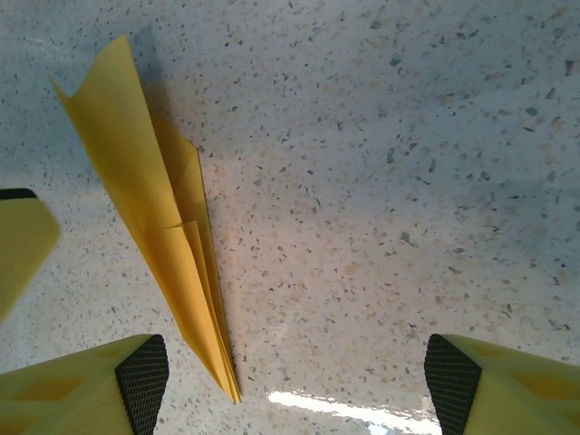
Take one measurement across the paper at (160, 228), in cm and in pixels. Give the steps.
Real span: about 4.2 cm
Opposite edges: (135, 242), (206, 205)
Apparent span = sqrt((206 - 135)^2 + (242 - 205)^2) = 80 px
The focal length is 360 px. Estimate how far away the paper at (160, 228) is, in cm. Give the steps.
Distance = focal length * real span / apparent span = 360 * 4.2 / 80 = 18.9 cm
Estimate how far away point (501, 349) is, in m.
0.08
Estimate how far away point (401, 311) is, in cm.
14.0
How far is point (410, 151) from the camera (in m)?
0.14
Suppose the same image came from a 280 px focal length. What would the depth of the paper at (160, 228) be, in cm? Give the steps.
Distance = focal length * real span / apparent span = 280 * 4.2 / 80 = 14.7 cm
